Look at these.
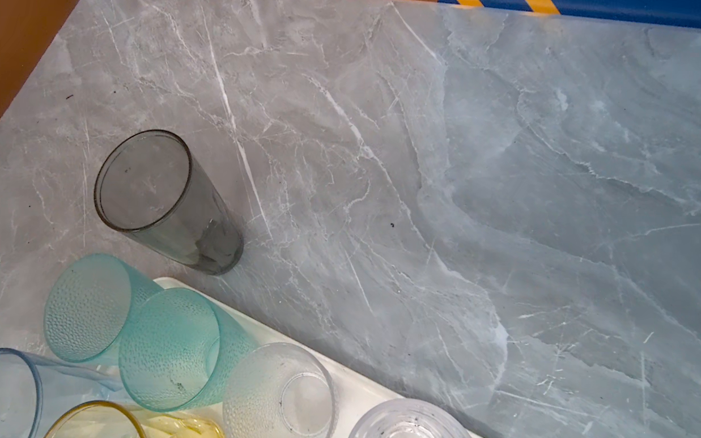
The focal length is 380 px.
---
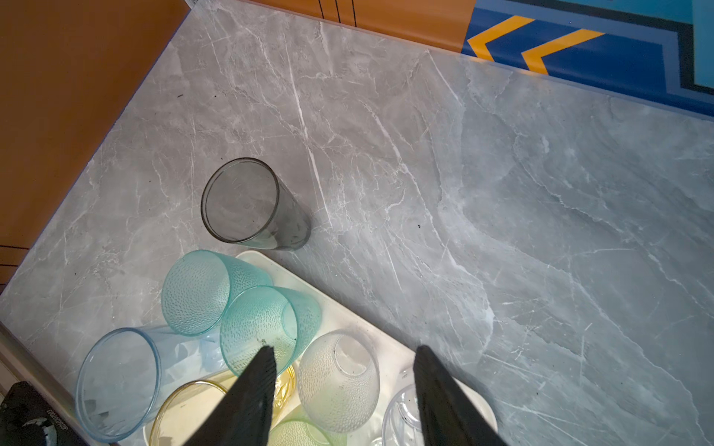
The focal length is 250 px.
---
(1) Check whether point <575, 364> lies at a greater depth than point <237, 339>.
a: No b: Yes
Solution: b
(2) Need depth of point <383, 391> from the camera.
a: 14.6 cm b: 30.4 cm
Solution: b
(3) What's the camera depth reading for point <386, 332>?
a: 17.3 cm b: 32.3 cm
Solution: b
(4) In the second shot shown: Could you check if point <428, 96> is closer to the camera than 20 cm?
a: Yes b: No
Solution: b
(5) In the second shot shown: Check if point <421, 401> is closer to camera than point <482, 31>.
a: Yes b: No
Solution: a
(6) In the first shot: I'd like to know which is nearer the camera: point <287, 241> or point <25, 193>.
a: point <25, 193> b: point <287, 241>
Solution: b
